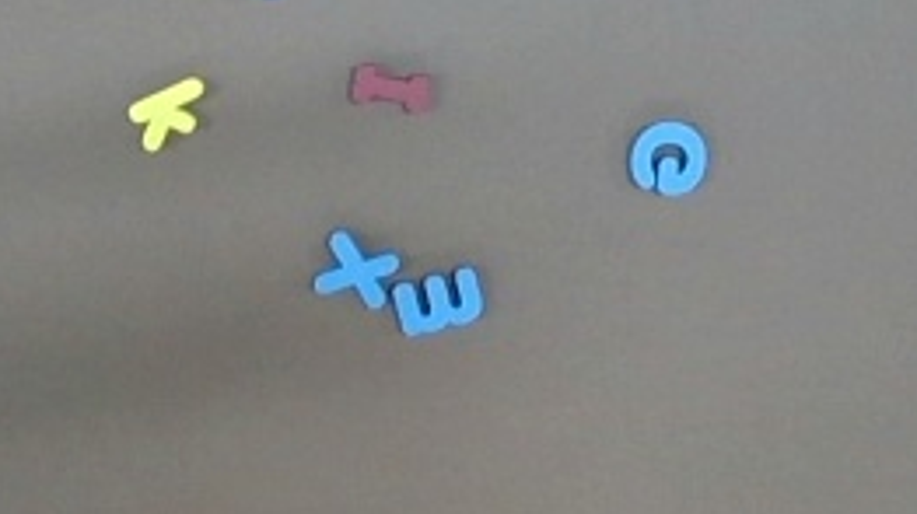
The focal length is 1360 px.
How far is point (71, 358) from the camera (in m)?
0.601
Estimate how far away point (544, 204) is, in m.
0.586
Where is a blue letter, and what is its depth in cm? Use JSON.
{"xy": [446, 302], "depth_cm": 59.2}
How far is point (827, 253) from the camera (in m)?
0.587
